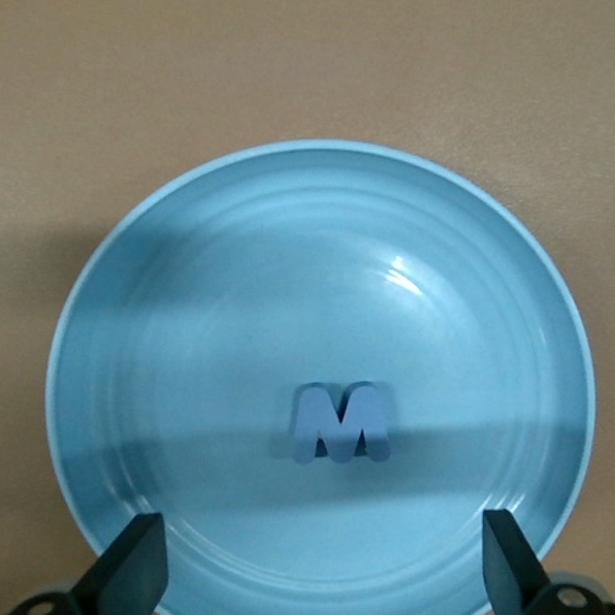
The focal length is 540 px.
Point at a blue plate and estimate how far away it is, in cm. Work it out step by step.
Position in the image: (191, 336)
Edge pixels: (46, 397), (594, 397)
Size in pixels = 594 - 46 = 548 px
True size: about 19.6 cm
Distance = focal length * true size / size in pixels = 540 * 19.6 / 548 = 19.3 cm
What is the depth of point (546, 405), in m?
0.210
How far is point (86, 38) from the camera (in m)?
0.196
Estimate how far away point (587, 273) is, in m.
0.215
